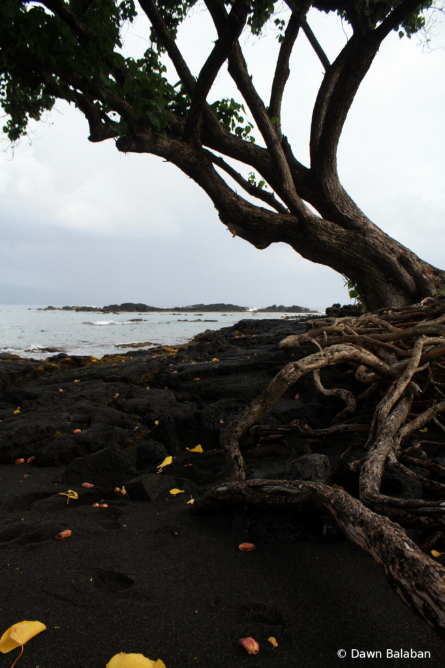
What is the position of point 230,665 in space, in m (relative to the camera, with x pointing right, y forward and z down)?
(0.03, 1.20, 1.19)

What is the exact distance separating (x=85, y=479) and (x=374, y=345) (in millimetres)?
3453

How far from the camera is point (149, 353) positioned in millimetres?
10086

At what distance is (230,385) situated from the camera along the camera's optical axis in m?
4.71

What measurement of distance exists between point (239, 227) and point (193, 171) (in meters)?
1.36

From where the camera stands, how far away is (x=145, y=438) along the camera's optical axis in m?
3.76

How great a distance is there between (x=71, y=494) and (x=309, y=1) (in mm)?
8513

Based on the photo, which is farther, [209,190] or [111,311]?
[111,311]

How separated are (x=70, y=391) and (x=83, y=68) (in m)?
4.66

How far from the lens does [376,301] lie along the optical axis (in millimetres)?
7047

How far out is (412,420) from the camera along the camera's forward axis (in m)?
2.74

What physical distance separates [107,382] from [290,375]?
415 cm

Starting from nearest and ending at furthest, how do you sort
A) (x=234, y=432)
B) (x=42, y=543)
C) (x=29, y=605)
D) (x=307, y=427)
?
(x=29, y=605) → (x=42, y=543) → (x=234, y=432) → (x=307, y=427)

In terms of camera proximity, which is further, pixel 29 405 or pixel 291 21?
pixel 291 21

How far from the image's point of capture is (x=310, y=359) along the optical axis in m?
2.63

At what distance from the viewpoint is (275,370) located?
5.14 meters

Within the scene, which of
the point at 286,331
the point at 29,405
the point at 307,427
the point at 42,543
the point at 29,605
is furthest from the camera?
the point at 286,331

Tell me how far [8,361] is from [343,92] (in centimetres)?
948

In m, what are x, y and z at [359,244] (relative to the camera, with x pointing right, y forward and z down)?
(2.74, 6.66, -1.78)

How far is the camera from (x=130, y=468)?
3.01m

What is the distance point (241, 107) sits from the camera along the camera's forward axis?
22.5ft

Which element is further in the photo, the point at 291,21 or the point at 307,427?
the point at 291,21

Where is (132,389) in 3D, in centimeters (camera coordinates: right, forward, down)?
(-146, 539, 90)
